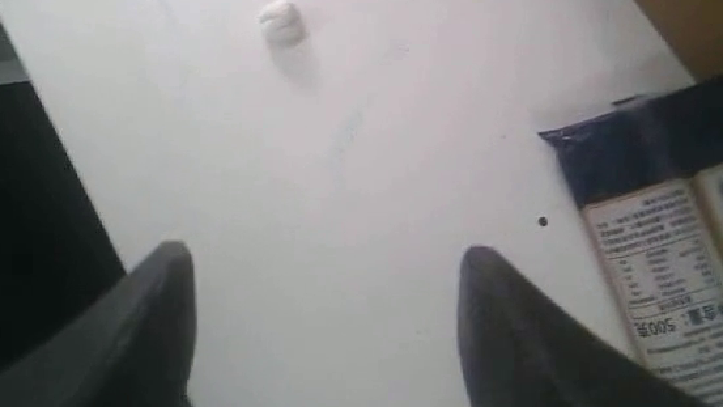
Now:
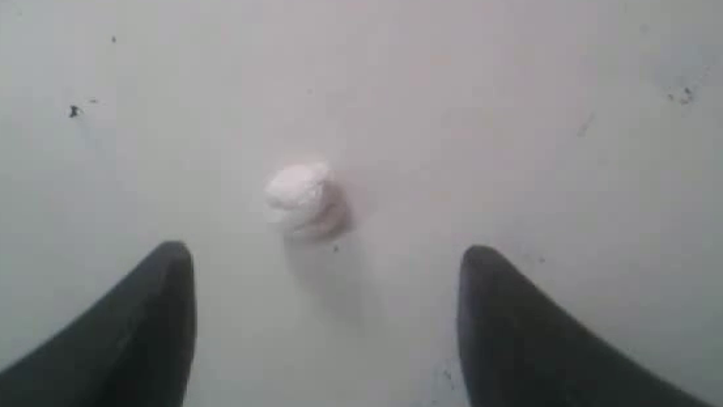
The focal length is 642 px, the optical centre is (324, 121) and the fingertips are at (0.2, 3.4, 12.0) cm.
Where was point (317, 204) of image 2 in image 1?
[287, 14]
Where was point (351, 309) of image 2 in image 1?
[306, 80]
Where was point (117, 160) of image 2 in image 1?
[173, 6]
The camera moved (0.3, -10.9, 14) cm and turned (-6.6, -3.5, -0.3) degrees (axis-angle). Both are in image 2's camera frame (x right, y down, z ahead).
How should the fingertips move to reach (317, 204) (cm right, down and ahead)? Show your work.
In image 1: (287, 14)
Lens distortion: small
Corrected for the turn = (287, 14) rotated by (6.6, 3.5, 0.3) degrees = (327, -64)
Parallax in y = -64 - 204 = -268 px
Pixels from centre = -64 - 121 = -185 px
Depth = (focal length * move down - pixels from centre * move ahead) / parallax = (642 * (-10.9) - (-185) * 14) / (-268) = (-6997.8 - (-2590)) / (-268) = -4407.8 / (-268) = 16.4 cm
Right of the camera = (x - centre x) * depth / focal length = (317 - 324) * 16.4 / 642 = -0.2 cm
Down from the camera = (y - centre y) * depth / focal length = (204 - 121) * 16.4 / 642 = 2.1 cm
From the fingertips = (right, down, depth) - fingertips = (-0.2, 2.1, 16.4) - (0.2, 3.4, 12.0) = (-0.4, -1.3, 4.4) cm
Would the fingertips close on that exact spot? no
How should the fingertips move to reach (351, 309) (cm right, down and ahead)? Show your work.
In image 1: (306, 80)
Lens distortion: small
Corrected for the turn = (306, 80) rotated by (6.6, 3.5, 0.3) degrees = (346, 5)
Parallax in y = 5 - 309 = -304 px
Pixels from centre = 5 - 121 = -116 px
Depth = (focal length * move down - pixels from centre * move ahead) / parallax = (642 * (-10.9) - (-116) * 14) / (-304) = (-6997.8 - (-1624)) / (-304) = -5373.8 / (-304) = 17.7 cm
Right of the camera = (x - centre x) * depth / focal length = (351 - 324) * 17.7 / 642 = 0.7 cm
Down from the camera = (y - centre y) * depth / focal length = (309 - 121) * 17.7 / 642 = 5.2 cm
From the fingertips = (right, down, depth) - fingertips = (0.7, 5.2, 17.7) - (0.2, 3.4, 12.0) = (0.5, 1.8, 5.7) cm
Would the fingertips close on that exact spot? no
